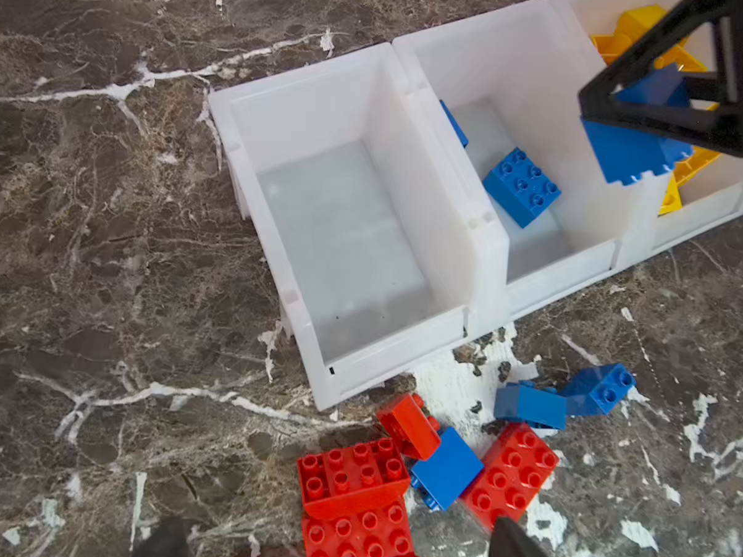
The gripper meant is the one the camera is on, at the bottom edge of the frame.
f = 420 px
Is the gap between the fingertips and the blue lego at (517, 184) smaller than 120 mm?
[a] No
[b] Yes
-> a
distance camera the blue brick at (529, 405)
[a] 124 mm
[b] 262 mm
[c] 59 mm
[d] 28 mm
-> b
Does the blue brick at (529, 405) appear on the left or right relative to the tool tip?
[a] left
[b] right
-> b
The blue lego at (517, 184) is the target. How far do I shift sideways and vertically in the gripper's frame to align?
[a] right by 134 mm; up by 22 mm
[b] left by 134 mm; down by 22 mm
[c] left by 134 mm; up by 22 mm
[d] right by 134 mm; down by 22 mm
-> a
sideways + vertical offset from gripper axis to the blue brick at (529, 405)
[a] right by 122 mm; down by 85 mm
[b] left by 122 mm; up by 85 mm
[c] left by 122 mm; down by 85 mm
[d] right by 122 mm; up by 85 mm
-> a
